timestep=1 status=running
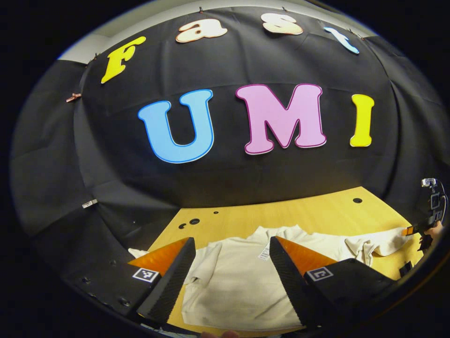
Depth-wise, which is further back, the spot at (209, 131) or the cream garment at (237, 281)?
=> The spot at (209, 131).
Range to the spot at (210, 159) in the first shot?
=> 624 millimeters.
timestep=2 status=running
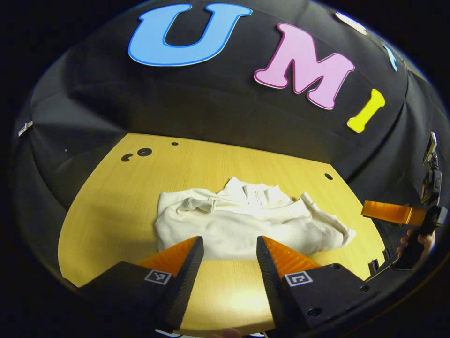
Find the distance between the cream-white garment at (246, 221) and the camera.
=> 325 millimeters.
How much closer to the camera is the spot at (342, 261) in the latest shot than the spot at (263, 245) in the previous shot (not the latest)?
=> 181 millimeters.
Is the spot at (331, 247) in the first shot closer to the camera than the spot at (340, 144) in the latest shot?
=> Yes.
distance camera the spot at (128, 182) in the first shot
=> 688 millimeters.
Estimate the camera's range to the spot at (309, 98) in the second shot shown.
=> 411 millimeters.
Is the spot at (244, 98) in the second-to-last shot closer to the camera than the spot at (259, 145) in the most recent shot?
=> Yes.
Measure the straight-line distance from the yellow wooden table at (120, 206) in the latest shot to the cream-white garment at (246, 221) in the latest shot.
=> 317 millimeters.
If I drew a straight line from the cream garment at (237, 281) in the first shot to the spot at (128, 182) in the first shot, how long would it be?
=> 726 millimeters.
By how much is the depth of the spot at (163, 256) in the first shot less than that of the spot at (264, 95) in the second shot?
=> 323 millimeters.
